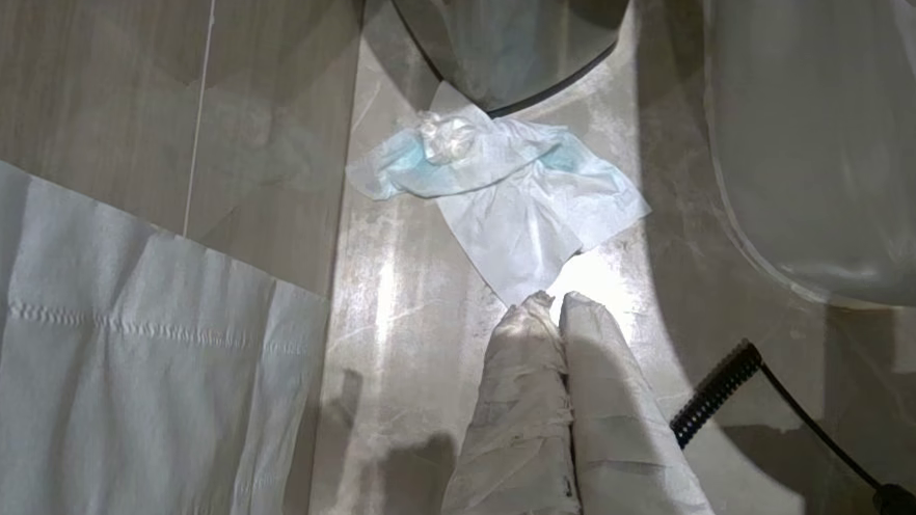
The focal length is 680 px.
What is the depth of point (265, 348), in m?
0.24
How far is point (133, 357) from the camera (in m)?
0.16
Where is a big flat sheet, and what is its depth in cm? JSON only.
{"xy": [33, 441], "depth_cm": 13.2}
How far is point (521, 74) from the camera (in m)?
0.59
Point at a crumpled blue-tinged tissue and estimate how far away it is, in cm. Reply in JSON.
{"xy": [501, 183], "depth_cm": 63.4}
